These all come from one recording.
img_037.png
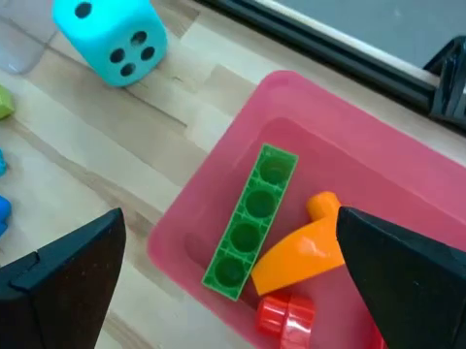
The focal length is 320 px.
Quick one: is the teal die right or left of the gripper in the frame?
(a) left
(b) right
a
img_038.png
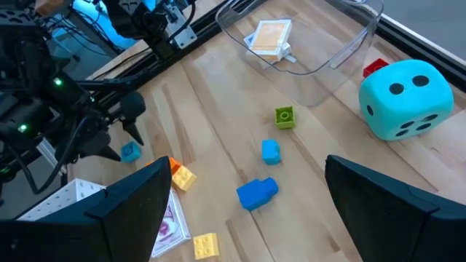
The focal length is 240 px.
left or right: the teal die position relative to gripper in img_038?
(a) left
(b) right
b
